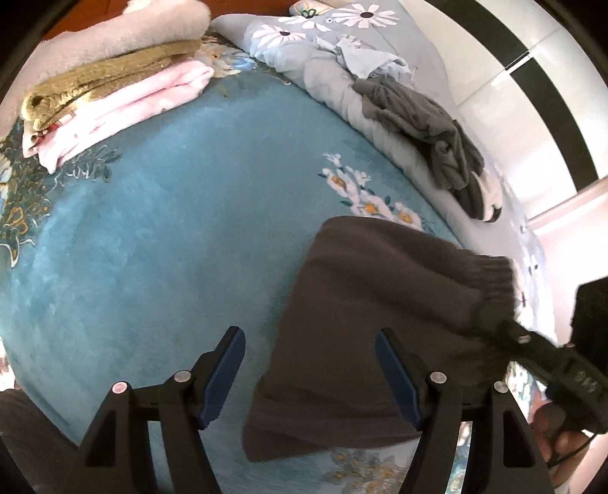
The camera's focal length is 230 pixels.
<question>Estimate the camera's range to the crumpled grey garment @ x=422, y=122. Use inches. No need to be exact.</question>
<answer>12 in.</answer>
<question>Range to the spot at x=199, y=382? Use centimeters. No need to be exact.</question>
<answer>7 cm.</answer>
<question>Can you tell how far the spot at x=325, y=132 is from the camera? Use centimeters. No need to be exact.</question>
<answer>36 cm.</answer>
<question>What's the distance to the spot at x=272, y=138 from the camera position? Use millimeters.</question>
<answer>306 mm.</answer>
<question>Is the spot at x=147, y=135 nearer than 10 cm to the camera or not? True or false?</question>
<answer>False.</answer>
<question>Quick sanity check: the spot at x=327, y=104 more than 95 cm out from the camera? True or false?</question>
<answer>False.</answer>
